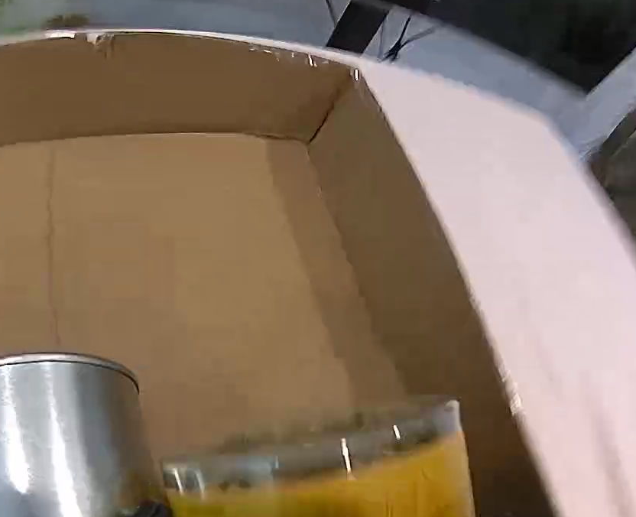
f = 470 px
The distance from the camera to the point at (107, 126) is 306 millimetres.
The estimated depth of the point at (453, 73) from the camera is 1149 millimetres.
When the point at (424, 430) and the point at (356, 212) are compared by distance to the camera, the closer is the point at (424, 430).
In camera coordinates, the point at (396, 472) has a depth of 94 millimetres.
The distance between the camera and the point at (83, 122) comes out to 294 millimetres.
